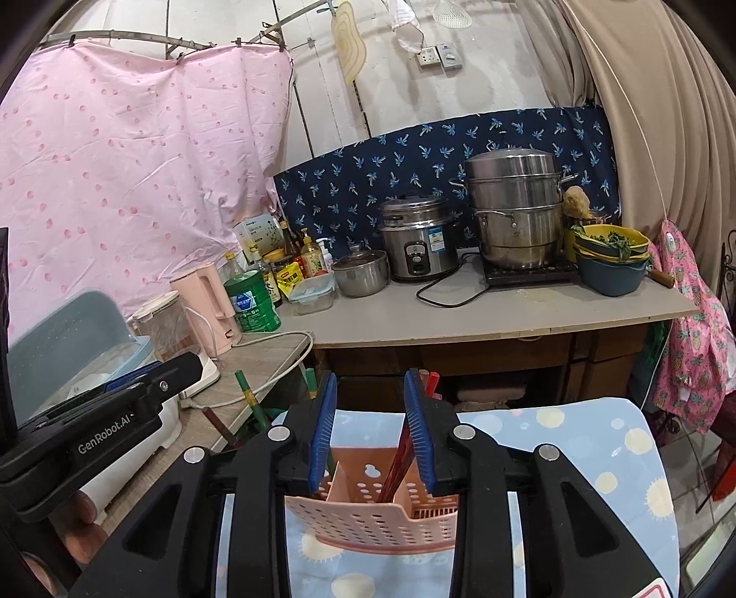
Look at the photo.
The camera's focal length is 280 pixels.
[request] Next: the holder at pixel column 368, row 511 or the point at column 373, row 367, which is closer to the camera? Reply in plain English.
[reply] That would be the holder at pixel column 368, row 511.
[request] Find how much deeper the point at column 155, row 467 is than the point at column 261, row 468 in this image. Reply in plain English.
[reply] 27.9 cm farther.
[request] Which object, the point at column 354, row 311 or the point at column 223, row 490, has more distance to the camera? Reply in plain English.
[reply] I think the point at column 354, row 311.
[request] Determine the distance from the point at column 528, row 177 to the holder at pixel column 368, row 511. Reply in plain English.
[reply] Roughly 74.4 cm in a straight line.
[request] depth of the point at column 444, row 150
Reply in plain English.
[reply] Close to 91.1 cm.
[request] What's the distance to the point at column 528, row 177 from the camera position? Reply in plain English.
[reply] Depth: 57.9 cm.
